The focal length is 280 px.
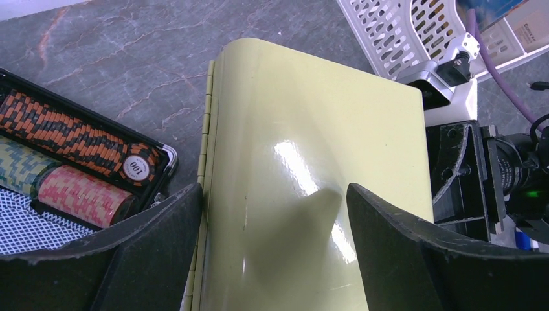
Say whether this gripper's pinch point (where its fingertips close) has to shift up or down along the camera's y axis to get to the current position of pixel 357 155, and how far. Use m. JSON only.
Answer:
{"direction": "up", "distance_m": 0.019}

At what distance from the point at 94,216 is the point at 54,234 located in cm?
4.4

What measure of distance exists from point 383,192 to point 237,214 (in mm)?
91

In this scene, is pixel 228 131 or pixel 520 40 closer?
pixel 228 131

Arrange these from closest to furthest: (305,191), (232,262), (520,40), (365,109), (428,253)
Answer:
1. (428,253)
2. (232,262)
3. (305,191)
4. (365,109)
5. (520,40)

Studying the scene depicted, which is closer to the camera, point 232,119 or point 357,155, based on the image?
point 232,119

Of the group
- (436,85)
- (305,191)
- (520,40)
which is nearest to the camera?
(305,191)

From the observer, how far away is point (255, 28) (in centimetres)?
39.0

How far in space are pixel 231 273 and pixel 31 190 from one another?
234 mm

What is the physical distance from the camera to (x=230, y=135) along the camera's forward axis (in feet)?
0.468

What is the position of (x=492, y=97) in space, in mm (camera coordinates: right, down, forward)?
(366, -101, 474)

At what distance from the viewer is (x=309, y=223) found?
0.147 m

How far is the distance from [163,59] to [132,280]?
330 millimetres

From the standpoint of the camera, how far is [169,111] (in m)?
0.335

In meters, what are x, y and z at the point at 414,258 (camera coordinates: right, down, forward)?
(0.037, 0.028, 0.076)

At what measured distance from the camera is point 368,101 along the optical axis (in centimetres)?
17.9

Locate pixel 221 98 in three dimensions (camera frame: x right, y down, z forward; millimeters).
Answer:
(-31, -32, 153)

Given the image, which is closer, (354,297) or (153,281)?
(153,281)

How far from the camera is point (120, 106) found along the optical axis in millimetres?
322

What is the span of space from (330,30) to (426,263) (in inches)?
16.28

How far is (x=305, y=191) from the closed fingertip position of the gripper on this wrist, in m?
0.016

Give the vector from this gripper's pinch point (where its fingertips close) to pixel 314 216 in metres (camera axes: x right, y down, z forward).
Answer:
(0.021, 0.013, 0.000)

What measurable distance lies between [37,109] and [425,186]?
346mm

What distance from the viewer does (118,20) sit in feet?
1.128

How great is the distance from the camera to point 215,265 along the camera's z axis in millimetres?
130

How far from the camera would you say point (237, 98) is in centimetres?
14.7

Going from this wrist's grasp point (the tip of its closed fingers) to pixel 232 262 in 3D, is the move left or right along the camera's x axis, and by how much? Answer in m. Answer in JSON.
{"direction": "left", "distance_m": 0.020}
